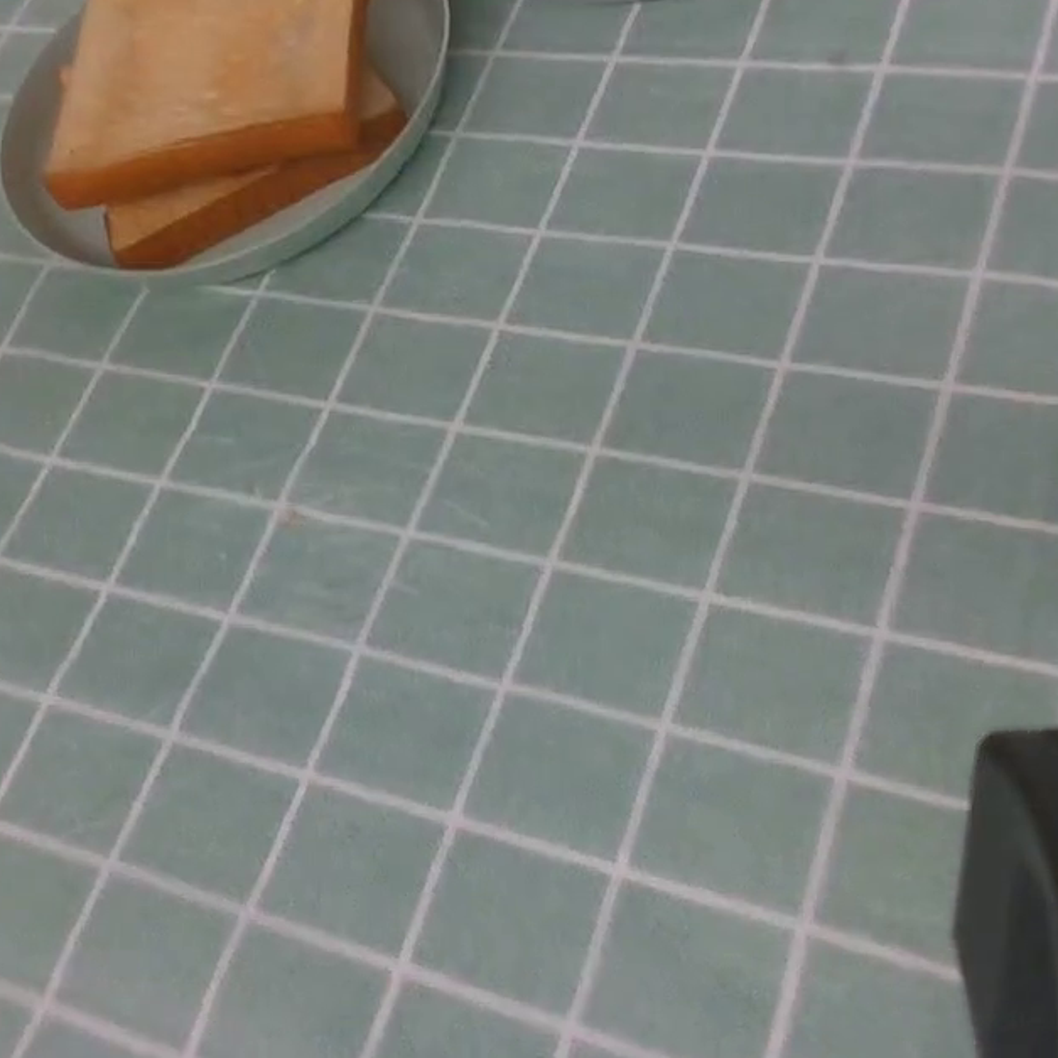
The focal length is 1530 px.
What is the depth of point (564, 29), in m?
0.574
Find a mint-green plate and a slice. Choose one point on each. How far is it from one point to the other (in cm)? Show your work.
Mint-green plate: at (407, 9), depth ≈ 59.3 cm
Slice: at (220, 51), depth ≈ 54.9 cm
Gap in the image plane ≈ 7.1 cm
Depth gap = 59.3 − 54.9 = 4.4 cm
Total distance = √(gap in the image plane² + depth gap²) = √(7.1² + 4.4²) = 8.4 cm
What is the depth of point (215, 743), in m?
0.454
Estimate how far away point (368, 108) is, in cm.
54.9
